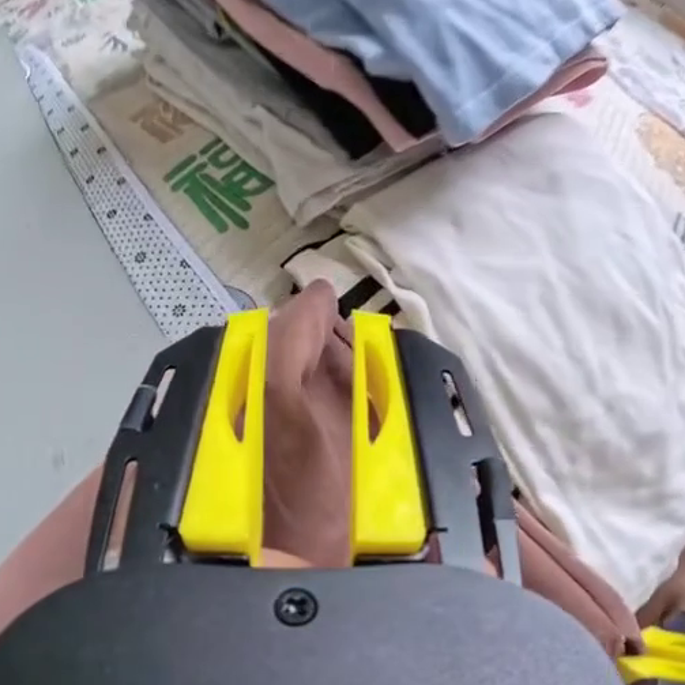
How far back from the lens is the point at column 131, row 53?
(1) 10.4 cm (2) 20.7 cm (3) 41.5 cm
3
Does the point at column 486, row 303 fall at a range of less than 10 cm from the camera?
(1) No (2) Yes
1
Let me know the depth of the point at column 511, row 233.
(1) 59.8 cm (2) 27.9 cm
2
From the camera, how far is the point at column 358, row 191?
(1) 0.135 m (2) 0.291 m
2
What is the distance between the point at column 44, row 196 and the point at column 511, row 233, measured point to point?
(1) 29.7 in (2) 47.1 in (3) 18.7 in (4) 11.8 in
3
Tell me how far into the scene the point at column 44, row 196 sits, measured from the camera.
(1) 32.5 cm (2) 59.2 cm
1
